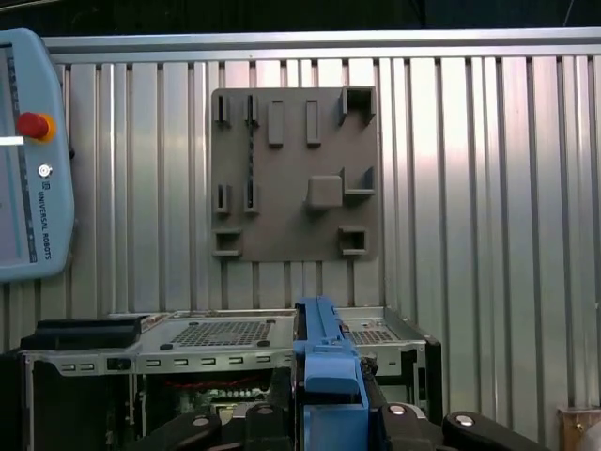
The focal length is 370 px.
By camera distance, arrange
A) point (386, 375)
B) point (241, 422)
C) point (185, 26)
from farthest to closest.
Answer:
point (185, 26) → point (386, 375) → point (241, 422)

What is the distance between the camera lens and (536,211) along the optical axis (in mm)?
469

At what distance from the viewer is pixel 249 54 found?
0.47 metres

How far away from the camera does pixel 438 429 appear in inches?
4.20

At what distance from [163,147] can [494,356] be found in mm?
496

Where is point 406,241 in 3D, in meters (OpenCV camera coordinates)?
(0.133, 0.015, 0.468)

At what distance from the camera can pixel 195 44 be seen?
1.549 feet

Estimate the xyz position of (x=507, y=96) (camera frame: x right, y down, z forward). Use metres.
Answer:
(0.266, -0.172, 0.473)

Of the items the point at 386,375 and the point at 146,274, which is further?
the point at 146,274

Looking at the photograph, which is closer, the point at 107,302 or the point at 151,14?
the point at 107,302

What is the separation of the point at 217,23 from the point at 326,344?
139.5 cm

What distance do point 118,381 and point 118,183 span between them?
0.24 metres

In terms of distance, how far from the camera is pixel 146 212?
46.7cm

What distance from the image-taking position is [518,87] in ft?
1.55

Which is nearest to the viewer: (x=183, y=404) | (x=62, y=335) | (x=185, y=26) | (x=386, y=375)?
(x=386, y=375)

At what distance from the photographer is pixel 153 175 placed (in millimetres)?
468

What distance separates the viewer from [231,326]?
0.37 metres

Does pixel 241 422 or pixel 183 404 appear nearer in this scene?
pixel 241 422

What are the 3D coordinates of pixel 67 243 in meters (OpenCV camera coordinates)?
(-0.274, 0.016, 0.432)

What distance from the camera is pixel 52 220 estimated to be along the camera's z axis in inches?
16.87

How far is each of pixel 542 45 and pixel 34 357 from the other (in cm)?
65.5

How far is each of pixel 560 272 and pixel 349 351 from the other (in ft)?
1.47

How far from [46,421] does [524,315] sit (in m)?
0.53
